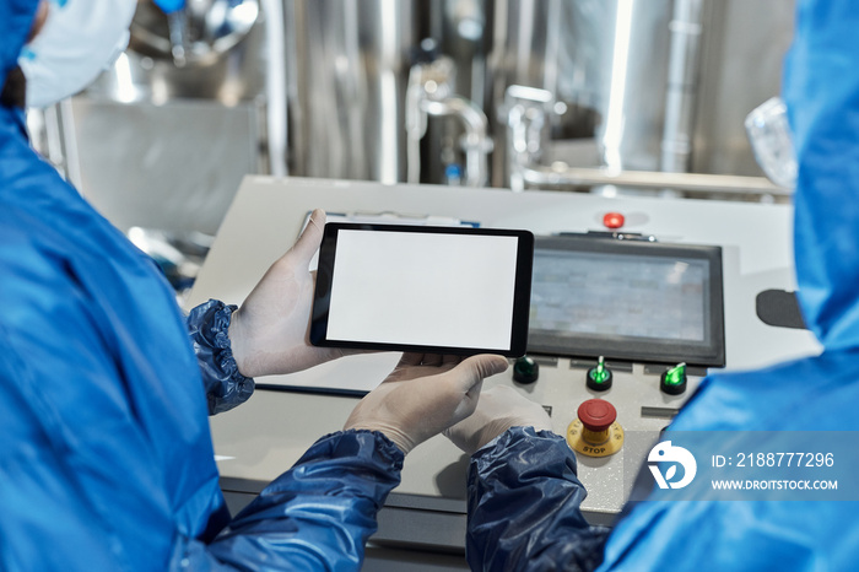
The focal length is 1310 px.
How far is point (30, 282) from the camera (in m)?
0.94
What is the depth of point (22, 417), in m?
0.94
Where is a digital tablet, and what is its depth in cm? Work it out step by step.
Pixel: (423, 290)
Edges: (315, 287), (529, 290)
Apparent size = √((529 − 315)² + (290 − 287)²) = 214 px
Real size ≈ 20.0 cm
Depth = focal length × real size / apparent size = 1310 × 20.0 / 214 = 122.4 cm
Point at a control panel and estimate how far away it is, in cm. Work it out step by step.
Pixel: (579, 339)
Edges: (211, 422), (790, 295)
Apparent size = √((790 − 211)² + (422 − 295)²) = 593 px
Real size ≈ 61.1 cm
Depth = focal length × real size / apparent size = 1310 × 61.1 / 593 = 135.0 cm
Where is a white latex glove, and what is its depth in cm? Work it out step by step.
Pixel: (281, 313)
Edges: (261, 374), (317, 209)
Apparent size = √((317 − 261)² + (374 − 209)²) = 174 px
Real size ≈ 16.8 cm
Depth = focal length × real size / apparent size = 1310 × 16.8 / 174 = 126.5 cm
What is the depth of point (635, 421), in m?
1.27
